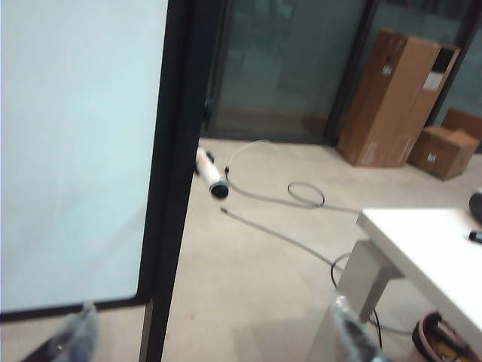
Q1. Where in the image do you see the whiteboard, and how far from the camera (in inches)?
A1. column 76, row 150, 11.1 inches

